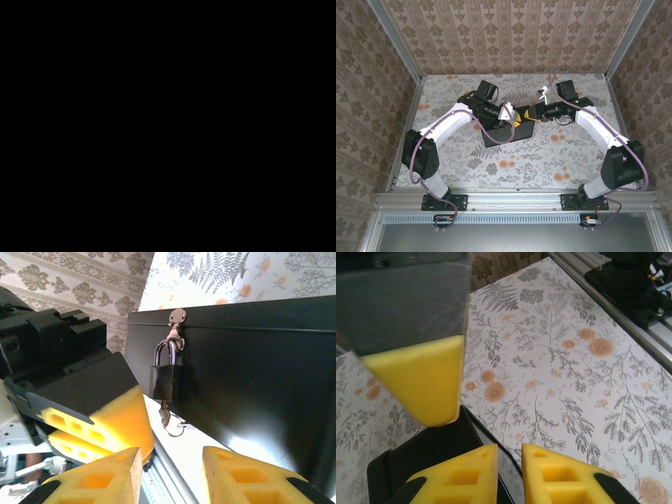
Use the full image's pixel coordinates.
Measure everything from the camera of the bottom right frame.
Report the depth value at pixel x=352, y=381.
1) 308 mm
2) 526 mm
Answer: 2
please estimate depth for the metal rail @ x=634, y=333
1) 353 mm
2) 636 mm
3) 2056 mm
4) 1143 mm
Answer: 1
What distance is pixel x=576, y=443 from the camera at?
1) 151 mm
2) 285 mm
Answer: 2
